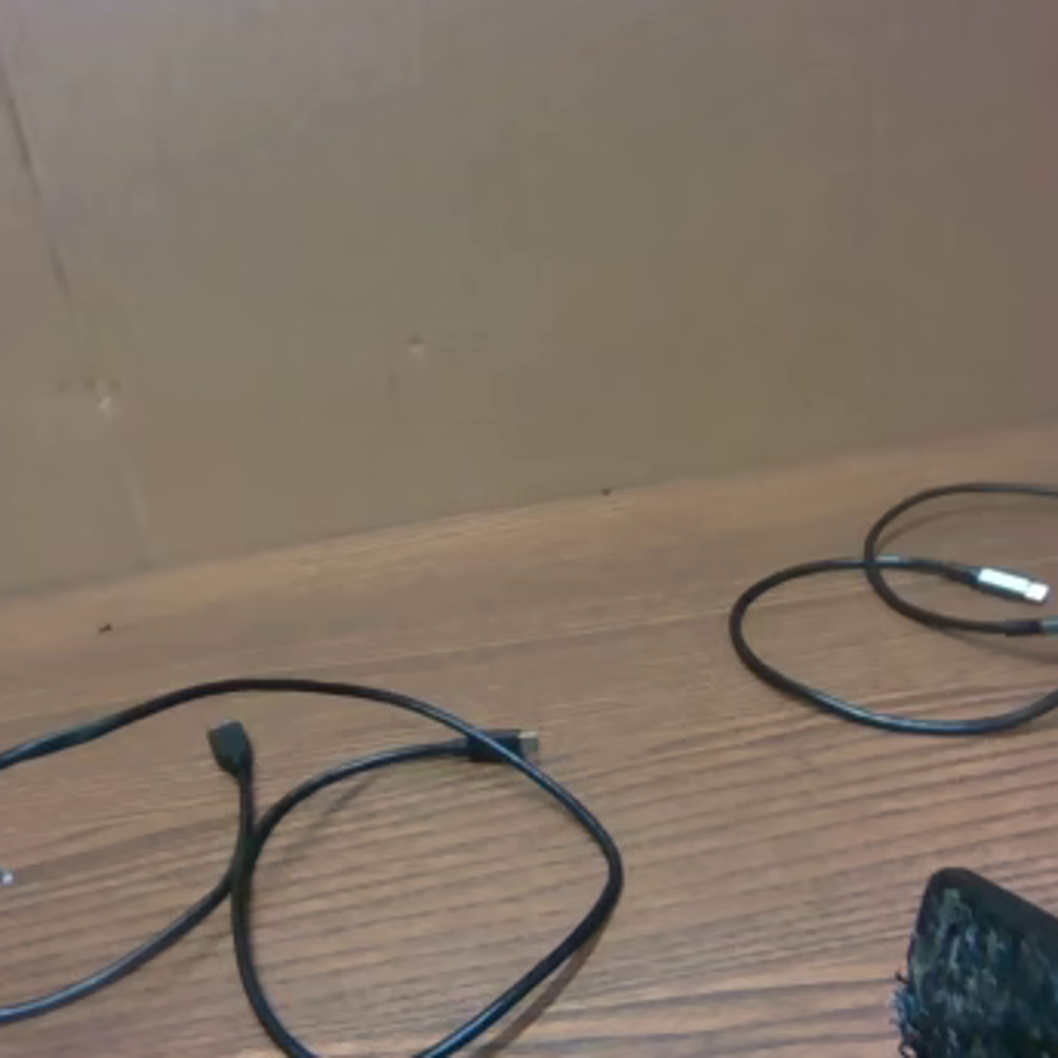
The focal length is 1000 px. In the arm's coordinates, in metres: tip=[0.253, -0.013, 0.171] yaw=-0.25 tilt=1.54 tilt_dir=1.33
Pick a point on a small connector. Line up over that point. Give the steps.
Small connector: pixel (232, 748)
Going straight down, the gripper lands: below the image
Gap right in the image ≈ -0.122 m
Gap up in the image ≈ 0.286 m
Image right, in the arm's axes = (cos(yaw), sin(yaw)) = (cos(-0.25), sin(-0.25)) = (0.969, -0.247)
Image up, in the arm's axes = (-sin(yaw), cos(yaw)) = (0.247, 0.969)
Move = gap right * image right + gap up * image up = -0.122 * (0.969, -0.247) + 0.286 * (0.247, 0.969) = (-0.048, 0.307) m
Goal = tip + move = (0.253, -0.013) + (-0.048, 0.307) = (0.205, 0.294) m
Distance to move = sqrt((-0.048)^2 + 0.307^2) = 0.311 m
Lined up before moving (within 0.02 m)? 0.311 >= 0.02, so no
